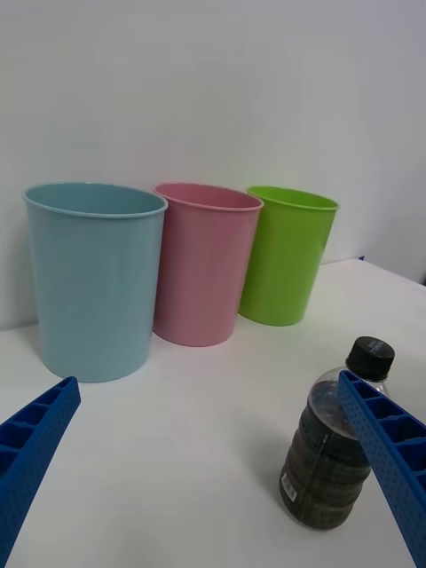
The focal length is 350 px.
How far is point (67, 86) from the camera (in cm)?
43.7
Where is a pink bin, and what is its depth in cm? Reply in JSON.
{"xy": [202, 263], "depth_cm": 47.4}
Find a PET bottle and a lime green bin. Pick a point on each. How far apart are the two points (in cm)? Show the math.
PET bottle: at (335, 439), depth: about 27.3 cm
Lime green bin: at (286, 253), depth: about 56.7 cm
Gap across the image: about 17.5 cm
Depth gap = 56.7 - 27.3 = 29.4 cm
Straight-line distance = sqrt(gap across the image^2 + depth gap^2) = sqrt(17.5^2 + 29.4^2) = 34.2 cm
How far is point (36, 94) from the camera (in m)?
0.42
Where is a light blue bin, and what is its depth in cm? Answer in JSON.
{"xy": [90, 278], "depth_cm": 36.7}
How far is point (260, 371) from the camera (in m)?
0.51
